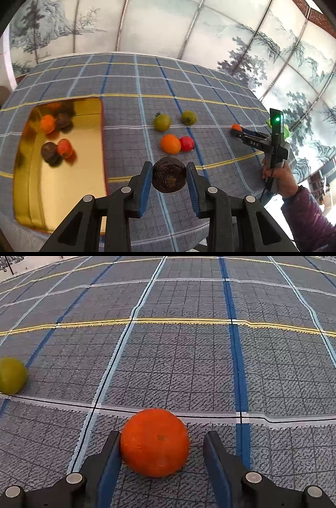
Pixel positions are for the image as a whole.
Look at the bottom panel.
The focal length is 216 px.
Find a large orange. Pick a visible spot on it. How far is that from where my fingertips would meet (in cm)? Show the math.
Where the fingertips would meet: at (165, 441), depth ≈ 12.9 cm
Large orange: at (154, 442), depth ≈ 10.1 cm
Ahead = object depth − fingertip depth = 10.1 − 12.9 = -2.8 cm
Right of the fingertips ≈ -0.5 cm
Down from the fingertips ≈ -0.8 cm
Distance = √(ahead² + right² + down²) = √((-2.8)² + (-0.5)² + (-0.8)²) = 3.0 cm
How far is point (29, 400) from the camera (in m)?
0.167
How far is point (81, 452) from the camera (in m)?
0.132
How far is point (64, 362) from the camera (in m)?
0.194
